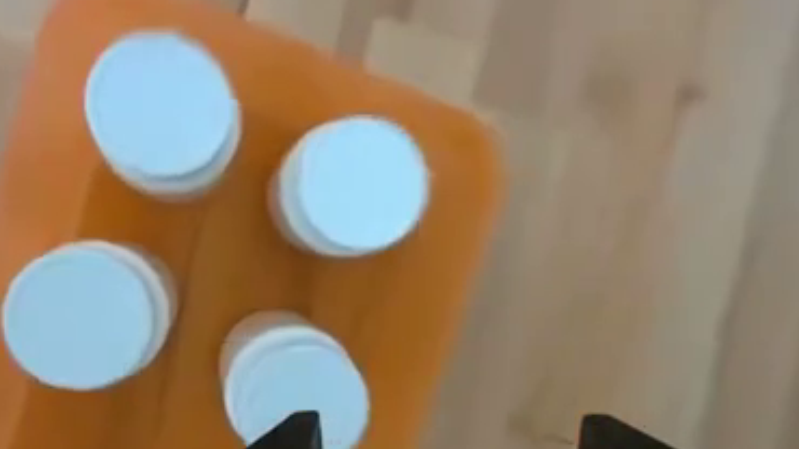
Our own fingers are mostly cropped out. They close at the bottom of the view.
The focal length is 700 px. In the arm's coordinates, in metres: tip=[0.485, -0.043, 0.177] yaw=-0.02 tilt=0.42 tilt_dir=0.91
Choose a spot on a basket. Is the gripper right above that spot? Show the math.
Basket: at (428, 337)
Where the gripper would land: (348, 389)
Gap right in the image ≈ 0.049 m
Gap up in the image ≈ 0.011 m
Image right, in the arm's axes = (cos(yaw), sin(yaw)) = (cos(-0.02), sin(-0.02)) = (1.000, -0.020)
Image up, in the arm's axes = (-sin(yaw), cos(yaw)) = (0.020, 1.000)
Move = gap right × image right + gap up × image up = 0.049 × (1.000, -0.020) + 0.011 × (0.020, 1.000) = (0.049, 0.010) m
New position = tip + move = (0.485, -0.043) + (0.049, 0.010) = (0.534, -0.033) m
Distance to move = √(0.049² + 0.010²) = 0.050 m
Lined up (within 0.02 m)? 0.050 ≥ 0.02, so no
